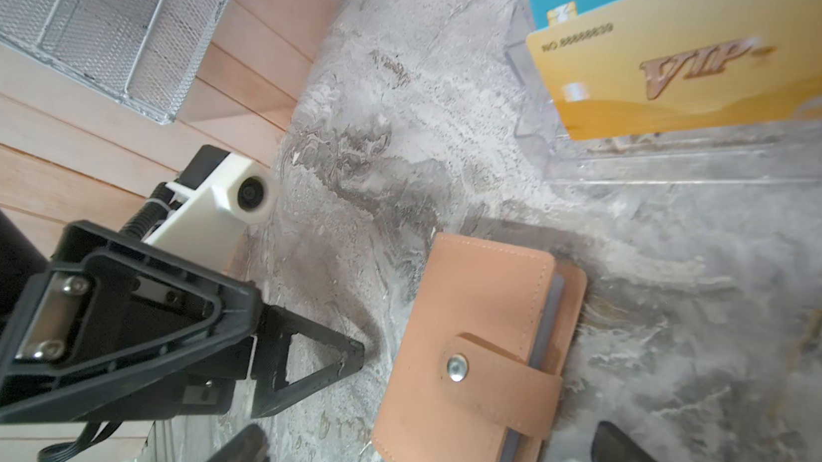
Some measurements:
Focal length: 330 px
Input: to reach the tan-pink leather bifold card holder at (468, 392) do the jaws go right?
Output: yes
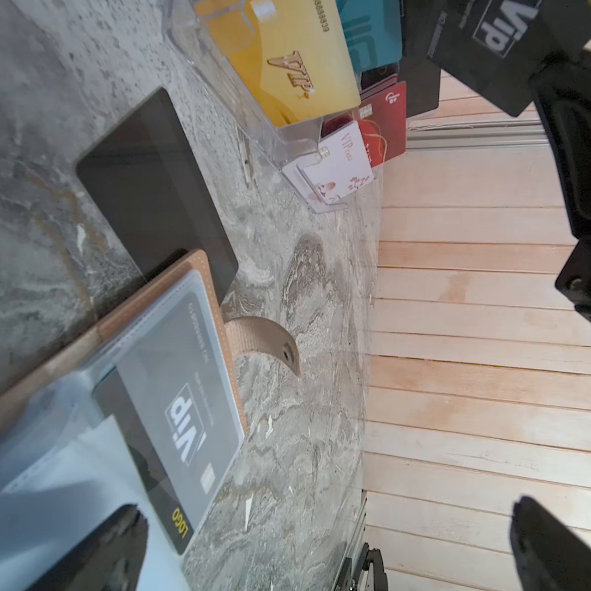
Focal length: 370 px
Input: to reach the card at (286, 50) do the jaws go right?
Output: no
